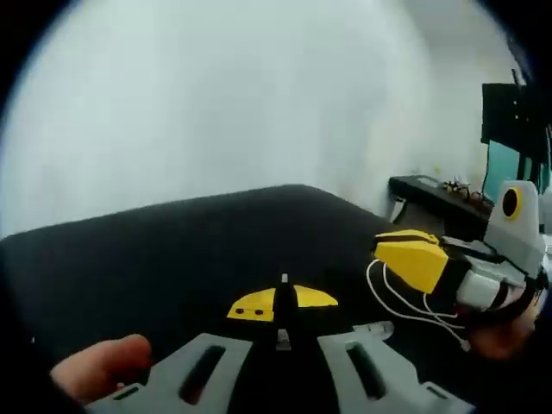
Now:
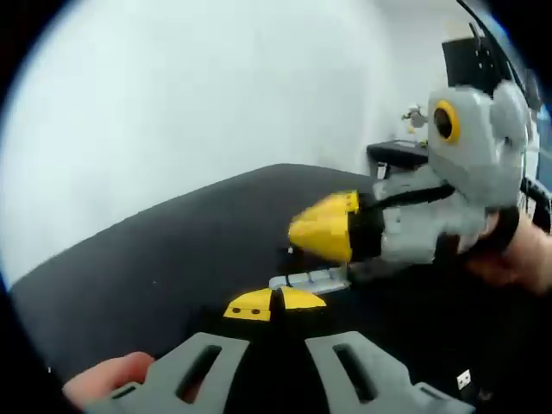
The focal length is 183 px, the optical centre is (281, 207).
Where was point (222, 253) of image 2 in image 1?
[220, 287]
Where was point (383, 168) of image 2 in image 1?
[401, 203]
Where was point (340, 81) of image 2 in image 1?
[377, 108]
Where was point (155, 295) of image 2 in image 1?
[147, 314]
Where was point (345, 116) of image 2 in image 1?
[375, 145]
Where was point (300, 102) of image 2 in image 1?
[333, 124]
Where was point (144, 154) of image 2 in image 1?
[160, 151]
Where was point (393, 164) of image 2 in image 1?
[412, 201]
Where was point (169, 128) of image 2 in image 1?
[191, 128]
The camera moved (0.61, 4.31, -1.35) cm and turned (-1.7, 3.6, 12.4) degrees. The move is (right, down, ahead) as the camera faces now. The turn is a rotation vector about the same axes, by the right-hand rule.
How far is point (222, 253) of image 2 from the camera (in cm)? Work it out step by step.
In image 1: (220, 287)
Lens distortion: too large to triangulate
Estimated depth: about 18.5 cm
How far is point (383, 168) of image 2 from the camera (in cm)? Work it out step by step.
In image 1: (401, 203)
Lens distortion: too large to triangulate
Estimated depth: about 106.6 cm
